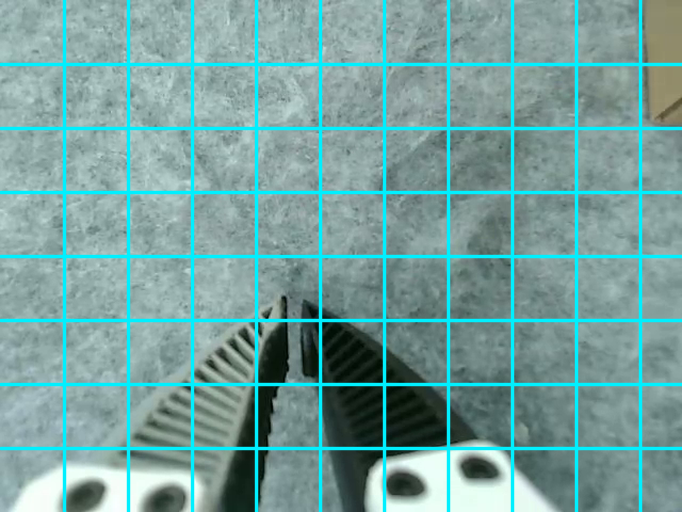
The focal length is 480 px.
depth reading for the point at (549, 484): 13.1 centimetres.
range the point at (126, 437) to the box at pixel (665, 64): 17.9 centimetres.
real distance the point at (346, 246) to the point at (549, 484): 8.6 centimetres.
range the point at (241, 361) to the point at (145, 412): 2.3 centimetres.
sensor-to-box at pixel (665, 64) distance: 15.0 centimetres.
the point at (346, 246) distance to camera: 14.5 centimetres.
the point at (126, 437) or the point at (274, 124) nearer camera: The point at (126, 437).
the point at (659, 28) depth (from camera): 15.3 centimetres.
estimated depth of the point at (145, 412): 9.0 centimetres.
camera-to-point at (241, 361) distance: 10.6 centimetres.
